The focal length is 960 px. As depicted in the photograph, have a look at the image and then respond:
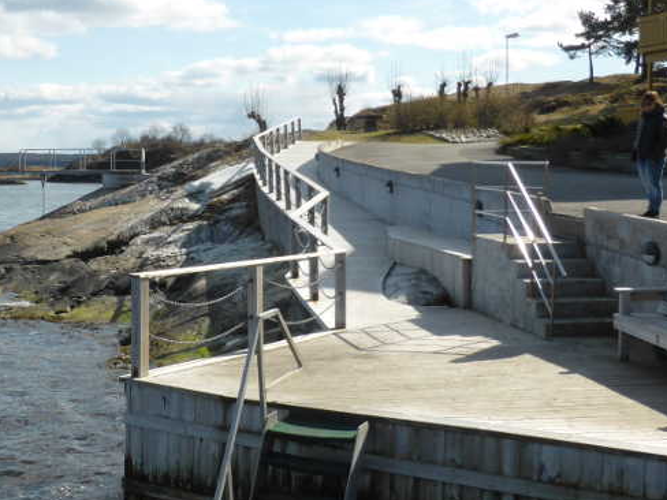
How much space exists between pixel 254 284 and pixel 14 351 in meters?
10.5

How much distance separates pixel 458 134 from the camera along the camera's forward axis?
42.6 metres

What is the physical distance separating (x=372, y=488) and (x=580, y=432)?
1.60 m

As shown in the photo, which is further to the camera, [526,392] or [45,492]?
[45,492]

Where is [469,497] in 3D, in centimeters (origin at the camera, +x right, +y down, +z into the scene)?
(98, 182, 717)

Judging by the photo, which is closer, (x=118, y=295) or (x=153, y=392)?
(x=153, y=392)

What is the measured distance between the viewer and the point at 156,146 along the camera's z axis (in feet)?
239

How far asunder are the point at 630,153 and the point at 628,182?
151 inches

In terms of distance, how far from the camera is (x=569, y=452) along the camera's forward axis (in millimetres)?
6839

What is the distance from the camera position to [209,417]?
8.09 metres

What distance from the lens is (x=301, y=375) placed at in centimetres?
902

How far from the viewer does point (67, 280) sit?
24751 mm

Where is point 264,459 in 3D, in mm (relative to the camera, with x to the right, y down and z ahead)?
(-542, 1630, 7417)

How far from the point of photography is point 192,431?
816 cm

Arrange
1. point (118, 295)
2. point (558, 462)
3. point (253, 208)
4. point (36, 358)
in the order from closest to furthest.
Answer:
1. point (558, 462)
2. point (36, 358)
3. point (118, 295)
4. point (253, 208)

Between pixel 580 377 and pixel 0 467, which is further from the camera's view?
pixel 0 467

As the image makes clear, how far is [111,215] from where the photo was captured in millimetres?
32215

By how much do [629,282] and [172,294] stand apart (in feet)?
36.2

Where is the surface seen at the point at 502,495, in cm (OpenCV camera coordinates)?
(120, 177, 704)

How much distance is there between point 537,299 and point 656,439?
4.38 metres

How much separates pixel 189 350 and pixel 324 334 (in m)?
5.31

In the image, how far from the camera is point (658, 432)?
23.9 feet

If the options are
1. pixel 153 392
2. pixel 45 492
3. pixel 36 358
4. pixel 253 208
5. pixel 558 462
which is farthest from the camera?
pixel 253 208
